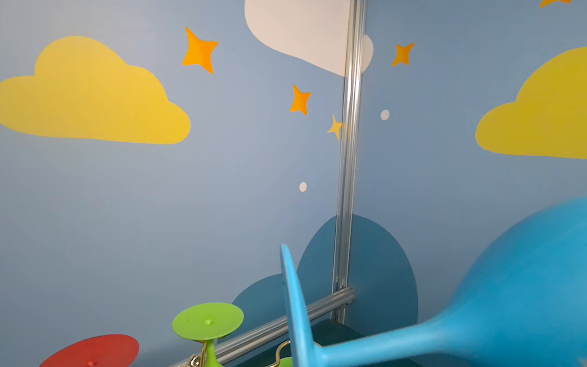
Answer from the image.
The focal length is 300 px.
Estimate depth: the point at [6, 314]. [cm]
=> 42.9
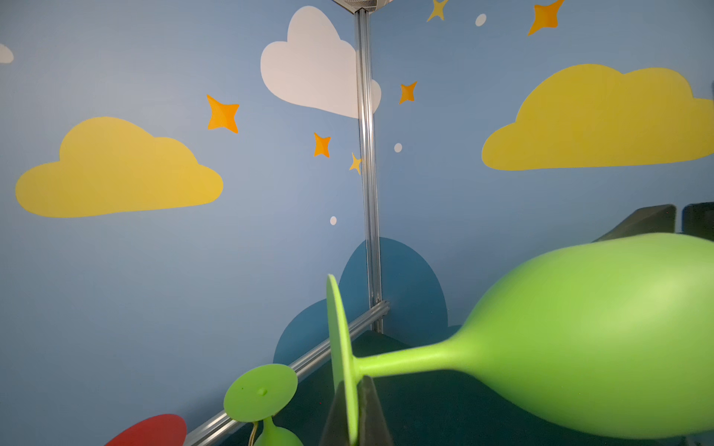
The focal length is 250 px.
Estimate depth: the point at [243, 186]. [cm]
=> 51.8
